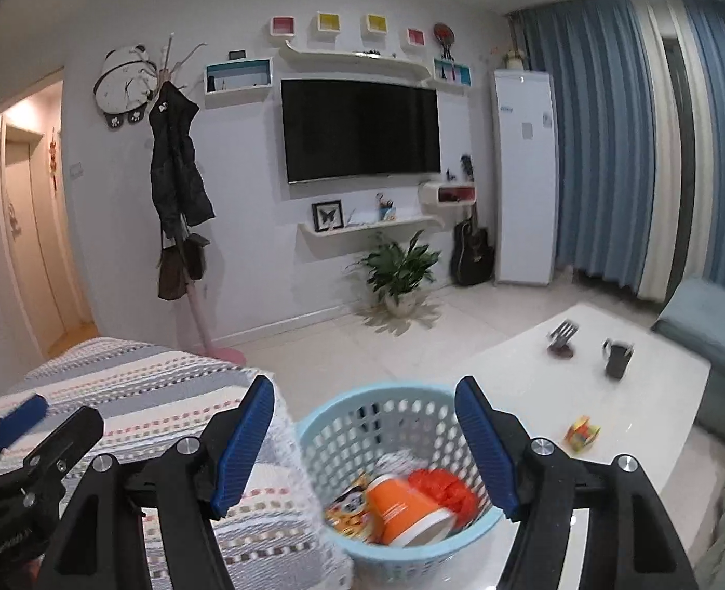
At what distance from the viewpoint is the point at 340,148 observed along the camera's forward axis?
1781mm

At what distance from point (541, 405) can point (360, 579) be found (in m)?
0.604

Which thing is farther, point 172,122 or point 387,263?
point 387,263

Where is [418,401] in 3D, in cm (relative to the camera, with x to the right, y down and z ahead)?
(8.1, 15.5, 44.5)

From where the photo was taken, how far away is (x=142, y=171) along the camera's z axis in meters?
1.358

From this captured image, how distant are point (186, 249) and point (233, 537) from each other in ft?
4.859

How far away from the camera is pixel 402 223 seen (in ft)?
6.699

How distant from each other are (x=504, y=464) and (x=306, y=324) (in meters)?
2.064

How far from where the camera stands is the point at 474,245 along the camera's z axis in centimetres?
243.2

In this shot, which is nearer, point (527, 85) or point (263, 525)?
point (263, 525)

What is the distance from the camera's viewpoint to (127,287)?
150.0 cm

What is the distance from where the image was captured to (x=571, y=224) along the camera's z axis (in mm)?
2224

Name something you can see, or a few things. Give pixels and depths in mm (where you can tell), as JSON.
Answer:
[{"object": "pale-blue perforated plastic basket", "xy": [410, 414], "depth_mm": 455}, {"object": "white table", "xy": [644, 382]}]

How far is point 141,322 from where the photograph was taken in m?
1.590

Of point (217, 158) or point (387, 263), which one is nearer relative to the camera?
point (217, 158)

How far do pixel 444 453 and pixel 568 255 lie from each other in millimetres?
2569

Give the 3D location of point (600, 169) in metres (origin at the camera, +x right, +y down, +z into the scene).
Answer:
(1.822, -0.982, 1.816)

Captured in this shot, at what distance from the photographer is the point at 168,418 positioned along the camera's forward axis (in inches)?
11.56
